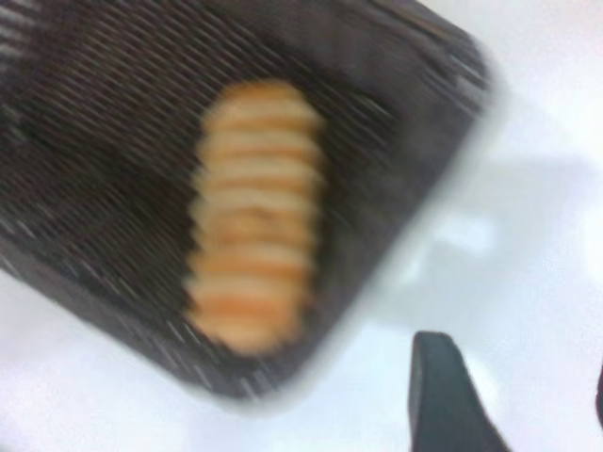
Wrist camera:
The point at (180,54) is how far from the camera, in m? 0.353
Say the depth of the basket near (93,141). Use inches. 14.3
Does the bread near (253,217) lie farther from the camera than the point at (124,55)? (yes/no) no
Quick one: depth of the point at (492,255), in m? 0.332
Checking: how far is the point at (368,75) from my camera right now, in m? 0.307
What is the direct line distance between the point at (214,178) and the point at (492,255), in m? 0.165
